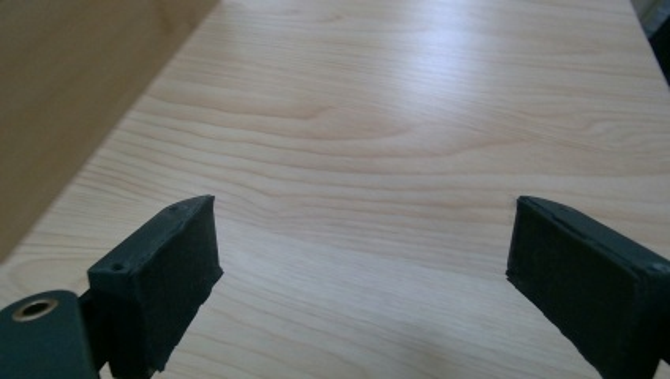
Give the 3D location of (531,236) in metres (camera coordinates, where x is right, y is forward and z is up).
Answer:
(0.047, 0.081, -0.011)

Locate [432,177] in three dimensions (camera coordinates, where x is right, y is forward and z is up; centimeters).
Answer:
(4.9, 17.4, 0.6)

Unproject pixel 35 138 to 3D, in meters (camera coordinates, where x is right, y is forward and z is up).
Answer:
(-0.132, 0.150, 0.022)

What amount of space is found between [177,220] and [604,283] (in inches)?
3.38

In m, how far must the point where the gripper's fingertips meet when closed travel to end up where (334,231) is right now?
0.047

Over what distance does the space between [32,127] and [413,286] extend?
0.177 metres

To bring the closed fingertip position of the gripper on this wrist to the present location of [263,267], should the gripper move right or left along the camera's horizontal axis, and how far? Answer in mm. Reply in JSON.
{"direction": "left", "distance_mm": 39}

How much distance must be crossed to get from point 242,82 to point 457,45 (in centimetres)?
14.7

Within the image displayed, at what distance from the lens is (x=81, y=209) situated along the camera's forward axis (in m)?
0.163

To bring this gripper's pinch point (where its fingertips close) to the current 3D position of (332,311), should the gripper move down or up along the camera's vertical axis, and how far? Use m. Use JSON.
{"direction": "down", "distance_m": 0.043}

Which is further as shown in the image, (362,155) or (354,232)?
(362,155)

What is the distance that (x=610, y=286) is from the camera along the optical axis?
0.062m

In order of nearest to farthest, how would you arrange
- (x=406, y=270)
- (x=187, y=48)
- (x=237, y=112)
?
(x=406, y=270) < (x=237, y=112) < (x=187, y=48)

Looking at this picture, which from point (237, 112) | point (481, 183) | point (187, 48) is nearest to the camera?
point (481, 183)

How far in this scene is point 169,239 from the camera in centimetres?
6.9

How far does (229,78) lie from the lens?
217 mm

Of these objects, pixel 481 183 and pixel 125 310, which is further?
pixel 481 183

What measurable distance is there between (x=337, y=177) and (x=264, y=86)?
0.082 m

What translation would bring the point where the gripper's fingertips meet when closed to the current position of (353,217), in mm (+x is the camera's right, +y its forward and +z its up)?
(0, 49, -7)

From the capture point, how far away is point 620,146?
184mm

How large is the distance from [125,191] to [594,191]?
232 millimetres

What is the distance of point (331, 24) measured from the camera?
249 mm

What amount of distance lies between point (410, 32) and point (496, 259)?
6.75 inches

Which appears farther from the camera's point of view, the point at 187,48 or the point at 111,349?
the point at 187,48

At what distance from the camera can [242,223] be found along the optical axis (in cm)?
15.9

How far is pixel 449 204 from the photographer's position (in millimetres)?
165

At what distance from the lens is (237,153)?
183mm
